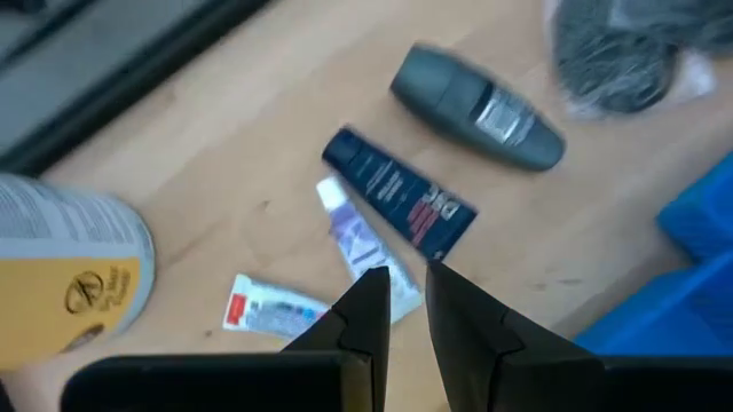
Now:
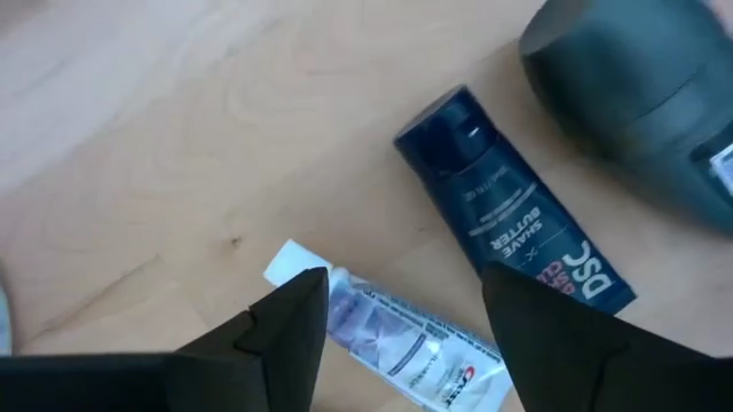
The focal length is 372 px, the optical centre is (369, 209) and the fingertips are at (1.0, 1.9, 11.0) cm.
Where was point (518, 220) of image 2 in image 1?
[387, 181]
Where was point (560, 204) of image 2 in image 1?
[412, 169]
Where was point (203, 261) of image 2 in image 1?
[250, 216]
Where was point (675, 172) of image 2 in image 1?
[465, 134]
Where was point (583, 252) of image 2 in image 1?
[433, 191]
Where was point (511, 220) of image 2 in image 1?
[383, 182]
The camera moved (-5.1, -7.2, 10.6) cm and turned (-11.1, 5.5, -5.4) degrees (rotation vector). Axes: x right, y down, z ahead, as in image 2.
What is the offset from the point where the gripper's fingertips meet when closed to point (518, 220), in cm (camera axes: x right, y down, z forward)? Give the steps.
Same point in image 1: (387, 181)
Lens distortion: small
With the camera's turn undone = (387, 181) rotated by (11.1, -5.5, 5.4) degrees = (357, 107)
Parallax in x = 357 - 518 = -161 px
Pixels from centre = 357 - 369 = -12 px
Depth = (focal length * move right - pixels from centre * move ahead) / parallax = (372 * (-5.1) - (-12) * 10.6) / (-161) = (-1897.2 - (-127.2)) / (-161) = -1770 / (-161) = 11.0 cm
Right of the camera = (x - centre x) * depth / focal length = (518 - 369) * 11.0 / 372 = 4.4 cm
Down from the camera = (y - centre y) * depth / focal length = (220 - 209) * 11.0 / 372 = 0.3 cm
From the fingertips = (right, down, depth) - fingertips = (4.4, 0.3, 11.0) - (1.0, 1.9, 11.0) = (3.4, -1.6, 0.0) cm
Between the fingers? maybe
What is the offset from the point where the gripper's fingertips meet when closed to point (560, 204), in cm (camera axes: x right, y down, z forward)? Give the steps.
Same point in image 1: (412, 169)
Lens distortion: small
With the camera's turn undone = (412, 169) rotated by (11.1, -5.5, 5.4) degrees = (384, 97)
Parallax in x = 384 - 560 = -176 px
Pixels from centre = 384 - 369 = 15 px
Depth = (focal length * move right - pixels from centre * move ahead) / parallax = (372 * (-5.1) - 15 * 10.6) / (-176) = (-1897.2 - 159) / (-176) = -2056.2 / (-176) = 11.7 cm
Right of the camera = (x - centre x) * depth / focal length = (560 - 369) * 11.7 / 372 = 6.0 cm
Down from the camera = (y - centre y) * depth / focal length = (204 - 209) * 11.7 / 372 = -0.2 cm
From the fingertips = (right, down, depth) - fingertips = (6.0, -0.2, 11.7) - (1.0, 1.9, 11.0) = (5.0, -2.1, 0.7) cm
Between the fingers? no
